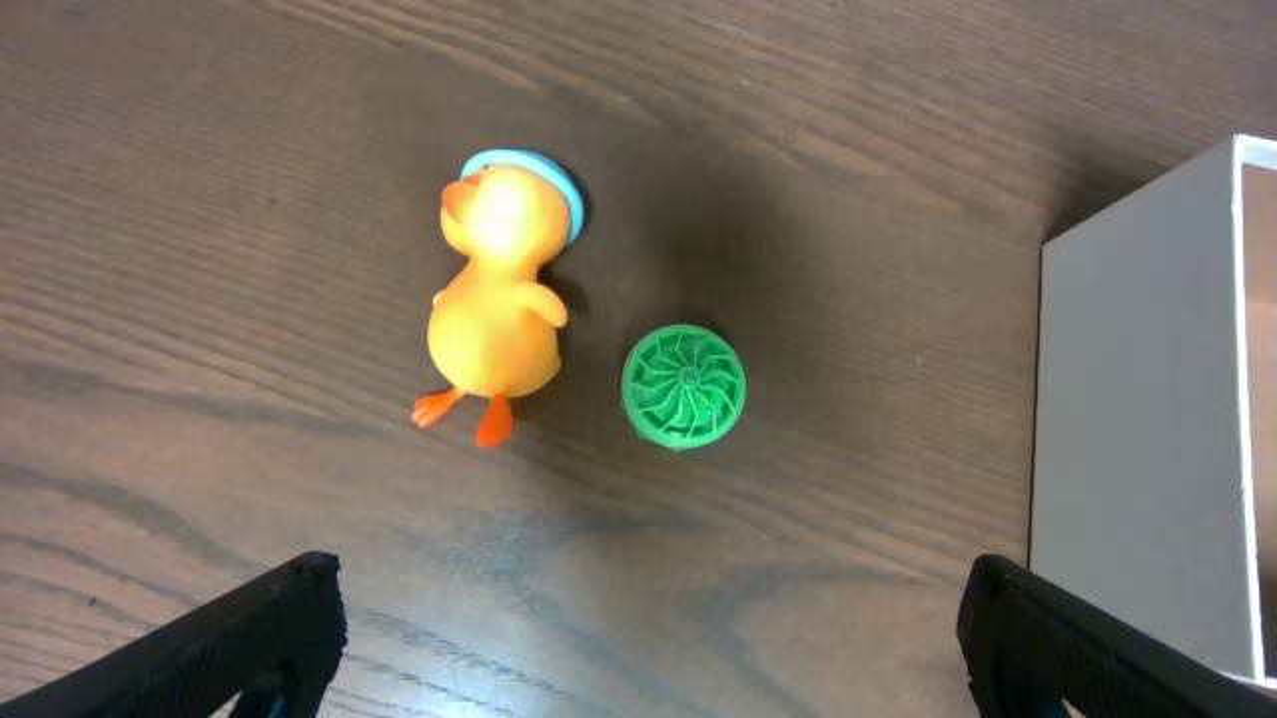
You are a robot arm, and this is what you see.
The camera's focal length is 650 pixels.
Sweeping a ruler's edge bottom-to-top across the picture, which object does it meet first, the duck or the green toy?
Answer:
the green toy
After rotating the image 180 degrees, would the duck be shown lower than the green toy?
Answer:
yes
